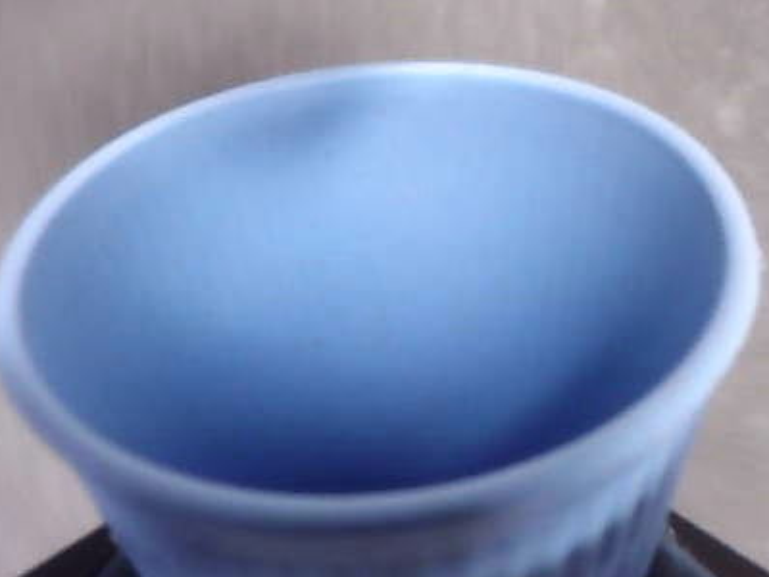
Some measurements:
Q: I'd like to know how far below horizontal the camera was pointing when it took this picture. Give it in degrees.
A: 58°
